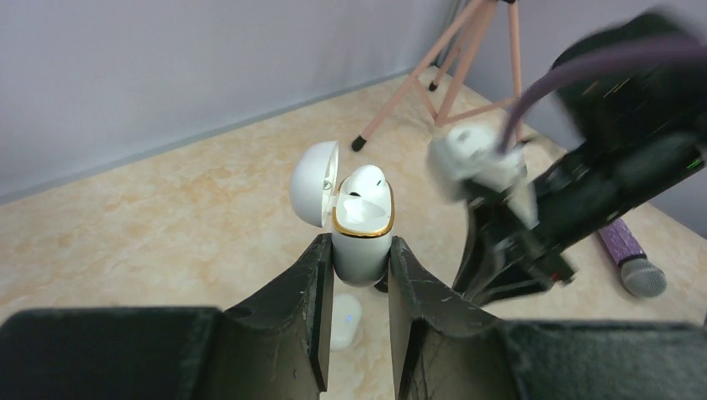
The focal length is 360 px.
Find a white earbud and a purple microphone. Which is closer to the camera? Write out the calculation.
White earbud: pixel (367, 181), depth ≈ 13.5 cm
Purple microphone: pixel (644, 279), depth ≈ 51.3 cm
Compare the depths: 13.5 < 51.3
Closer to the camera: white earbud
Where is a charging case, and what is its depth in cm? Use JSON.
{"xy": [362, 216], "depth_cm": 12.5}
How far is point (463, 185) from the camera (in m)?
0.22
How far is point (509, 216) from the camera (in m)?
0.25
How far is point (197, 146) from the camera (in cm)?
56.2
